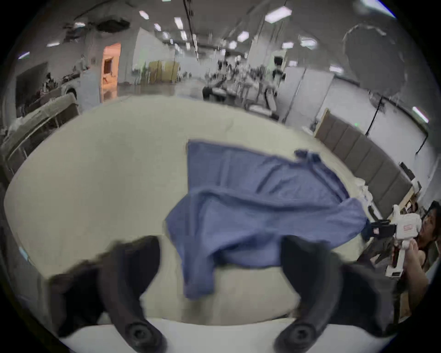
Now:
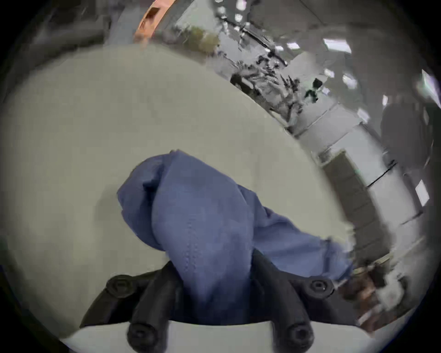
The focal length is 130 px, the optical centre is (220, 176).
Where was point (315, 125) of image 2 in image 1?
[296, 100]
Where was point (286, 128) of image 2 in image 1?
[270, 116]
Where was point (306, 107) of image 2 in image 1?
[279, 88]
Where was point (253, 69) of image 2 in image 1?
[219, 76]
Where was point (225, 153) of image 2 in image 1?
[182, 157]
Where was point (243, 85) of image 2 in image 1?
[216, 95]
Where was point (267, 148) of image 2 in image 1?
[231, 139]
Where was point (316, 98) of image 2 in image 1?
[284, 74]
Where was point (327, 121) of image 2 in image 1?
[305, 91]
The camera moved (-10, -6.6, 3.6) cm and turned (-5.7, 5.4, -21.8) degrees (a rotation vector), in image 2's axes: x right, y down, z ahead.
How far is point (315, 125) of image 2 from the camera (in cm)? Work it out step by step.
Same point in image 1: (296, 100)
Lens distortion: too large to triangulate
Estimated depth ~ 260.6 cm
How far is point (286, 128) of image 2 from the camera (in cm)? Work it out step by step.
Same point in image 1: (270, 116)
Lens distortion: too large to triangulate
Estimated depth ~ 227.0 cm
